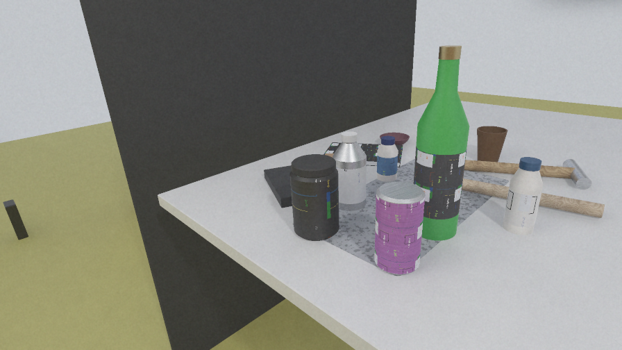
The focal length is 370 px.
Are the camera and the bottle at (x=387, y=160) separated by more than 2000 mm?
Options: No | Yes
No

How much distance separates the camera from the surface at (x=506, y=192)?
Options: 1015 mm | 712 mm
712 mm

Calculate the distance from the surface at (x=506, y=192) to the bottle at (x=387, y=160).
Options: 171 mm | 121 mm | 241 mm
241 mm

Estimate how far from the lens the can at (x=398, y=227) is.
Options: 493 mm | 198 mm | 312 mm | 125 mm
493 mm

Tell me if the surface at (x=402, y=179) is nearer to the camera than 460 mm.
Options: Yes | No
No

Which one's further back, the surface at (x=509, y=168) or the surface at (x=299, y=287)?
Options: the surface at (x=509, y=168) | the surface at (x=299, y=287)
the surface at (x=509, y=168)

